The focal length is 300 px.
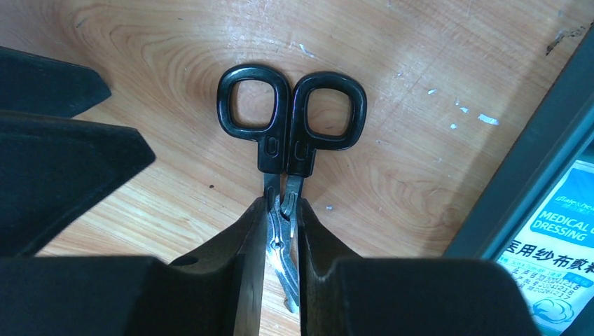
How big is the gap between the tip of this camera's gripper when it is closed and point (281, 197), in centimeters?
0.5

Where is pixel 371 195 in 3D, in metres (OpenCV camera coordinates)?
(0.037, 0.014, 0.145)

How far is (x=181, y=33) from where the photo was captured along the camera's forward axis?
0.396ft

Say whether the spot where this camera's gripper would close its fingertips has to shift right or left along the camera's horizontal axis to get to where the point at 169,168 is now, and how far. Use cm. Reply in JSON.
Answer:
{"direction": "left", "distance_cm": 5.7}

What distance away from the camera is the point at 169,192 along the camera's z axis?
6.23 inches

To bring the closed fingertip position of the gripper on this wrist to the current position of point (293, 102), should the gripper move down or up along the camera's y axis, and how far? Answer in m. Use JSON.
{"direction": "up", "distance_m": 0.046}

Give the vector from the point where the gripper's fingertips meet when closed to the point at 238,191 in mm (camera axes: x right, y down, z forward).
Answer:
(-22, -7, 4)

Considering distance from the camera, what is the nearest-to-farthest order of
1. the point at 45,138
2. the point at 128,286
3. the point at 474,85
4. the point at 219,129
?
the point at 128,286 → the point at 45,138 → the point at 474,85 → the point at 219,129

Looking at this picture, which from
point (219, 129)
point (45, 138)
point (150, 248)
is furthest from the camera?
point (150, 248)

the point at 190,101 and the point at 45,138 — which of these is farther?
the point at 190,101

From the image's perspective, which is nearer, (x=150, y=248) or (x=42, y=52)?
(x=42, y=52)

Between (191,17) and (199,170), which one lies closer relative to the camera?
(191,17)

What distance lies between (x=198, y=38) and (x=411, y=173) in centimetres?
10.8

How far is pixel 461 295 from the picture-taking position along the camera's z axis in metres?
0.03

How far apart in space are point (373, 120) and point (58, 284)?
0.12 metres

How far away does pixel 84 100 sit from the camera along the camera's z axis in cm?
12.6

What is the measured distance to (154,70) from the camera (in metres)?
0.13

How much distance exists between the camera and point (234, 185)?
0.15 metres

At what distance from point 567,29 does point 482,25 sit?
2.8 cm

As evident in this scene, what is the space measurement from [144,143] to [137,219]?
9.9 centimetres

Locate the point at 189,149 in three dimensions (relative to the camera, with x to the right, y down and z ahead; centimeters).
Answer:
(-5.0, -0.8, 14.5)

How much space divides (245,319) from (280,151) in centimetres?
7.3

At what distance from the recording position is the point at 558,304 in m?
0.15

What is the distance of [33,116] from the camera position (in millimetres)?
70

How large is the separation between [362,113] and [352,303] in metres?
0.10

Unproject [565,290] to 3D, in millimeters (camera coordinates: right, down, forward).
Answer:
(129, 59, 142)

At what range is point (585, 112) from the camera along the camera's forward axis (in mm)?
91
